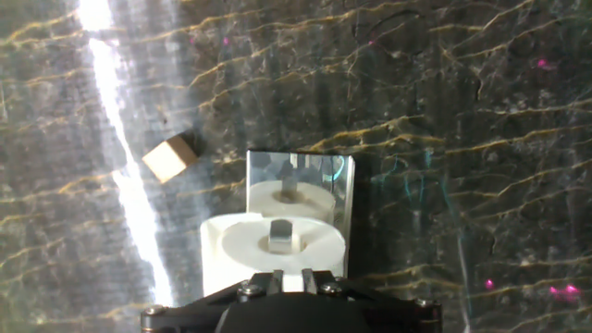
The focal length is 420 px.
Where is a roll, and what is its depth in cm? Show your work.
Location: (313, 204)
Opposite edges: (249, 196), (333, 204)
Apparent size = √((333 − 249)² + (204 − 196)²) = 84 px
Real size ≈ 8.1 cm
Depth = focal length × real size / apparent size = 420 × 8.1 / 84 = 40.5 cm
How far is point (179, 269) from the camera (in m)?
0.437
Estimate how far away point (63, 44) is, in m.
0.382
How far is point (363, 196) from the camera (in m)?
0.395
